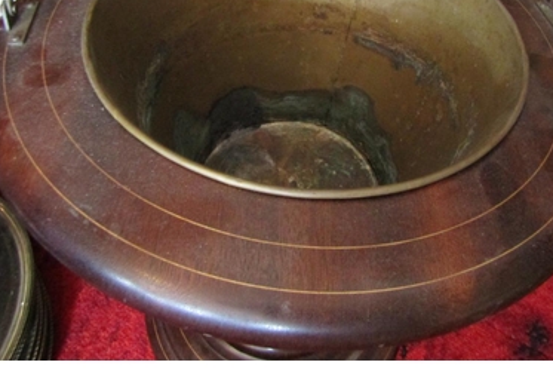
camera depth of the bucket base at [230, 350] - 571 mm
